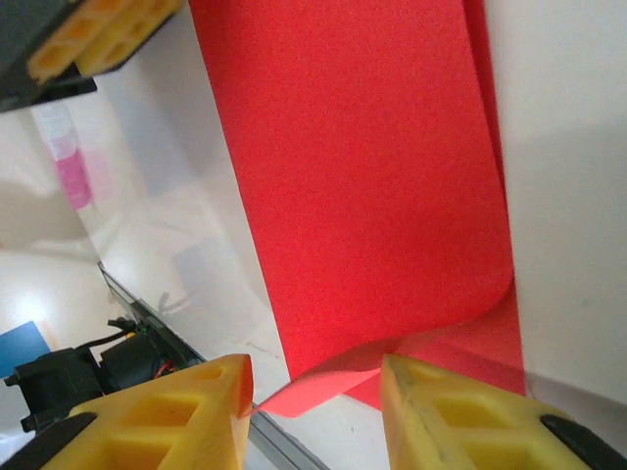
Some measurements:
I need to know if point [151, 211] is closer than 0.19 meters to the camera. Yes or no?
No.

depth of point [384, 23]
Reply in plain English.
About 0.078 meters from the camera.

Which is farther out, point [281, 326] or point [112, 48]? Reply in plain English.
Looks like point [281, 326].

Say the depth of point [530, 19]. Reply in plain English.
0.059 meters, roughly.

